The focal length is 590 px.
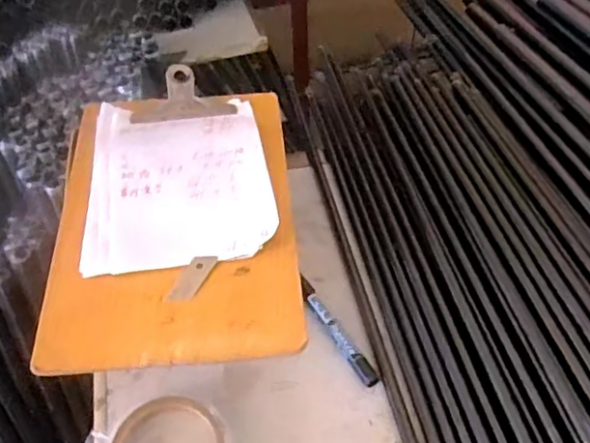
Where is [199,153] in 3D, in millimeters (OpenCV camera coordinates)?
(-85, -60, 523)

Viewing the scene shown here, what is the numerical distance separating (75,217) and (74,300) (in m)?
0.080

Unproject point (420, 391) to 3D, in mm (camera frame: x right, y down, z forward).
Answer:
(106, 143, 504)

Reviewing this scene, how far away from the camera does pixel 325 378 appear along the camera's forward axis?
0.512 m

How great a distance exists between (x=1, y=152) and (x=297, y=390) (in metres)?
0.441

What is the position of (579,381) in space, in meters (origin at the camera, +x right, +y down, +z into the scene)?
(0.226, 0.127, 0.478)

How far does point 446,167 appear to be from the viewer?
0.643m

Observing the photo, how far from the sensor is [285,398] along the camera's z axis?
19.57 inches

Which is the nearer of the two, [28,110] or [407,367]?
[407,367]

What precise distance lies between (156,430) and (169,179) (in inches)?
8.20

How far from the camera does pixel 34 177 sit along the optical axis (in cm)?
64.2

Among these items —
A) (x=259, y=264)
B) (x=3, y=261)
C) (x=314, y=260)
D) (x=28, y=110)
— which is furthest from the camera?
(x=28, y=110)

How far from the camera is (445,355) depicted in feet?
1.703

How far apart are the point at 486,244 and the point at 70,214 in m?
0.381

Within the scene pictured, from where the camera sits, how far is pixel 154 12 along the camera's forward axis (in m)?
0.838

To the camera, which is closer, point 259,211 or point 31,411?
point 259,211

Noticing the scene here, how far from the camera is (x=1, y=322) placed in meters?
0.669

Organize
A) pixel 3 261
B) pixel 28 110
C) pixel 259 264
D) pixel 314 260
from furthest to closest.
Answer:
pixel 28 110 → pixel 3 261 → pixel 314 260 → pixel 259 264

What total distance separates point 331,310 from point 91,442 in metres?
0.234

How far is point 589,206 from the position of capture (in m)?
0.608

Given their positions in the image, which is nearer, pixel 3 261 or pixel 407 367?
pixel 407 367

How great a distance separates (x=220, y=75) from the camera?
1239mm

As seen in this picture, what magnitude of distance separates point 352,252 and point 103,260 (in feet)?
0.827
